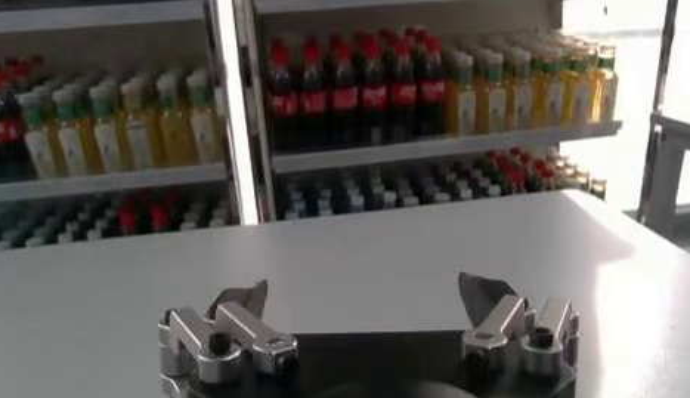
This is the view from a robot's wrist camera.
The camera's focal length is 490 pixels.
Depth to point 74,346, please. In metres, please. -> about 0.423 m
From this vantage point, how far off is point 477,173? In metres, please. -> about 1.339 m
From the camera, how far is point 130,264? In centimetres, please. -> about 55.0 cm
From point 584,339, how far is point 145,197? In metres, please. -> about 1.158 m
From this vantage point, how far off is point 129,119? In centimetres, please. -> about 108.5 cm
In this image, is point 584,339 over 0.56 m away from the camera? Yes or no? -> no
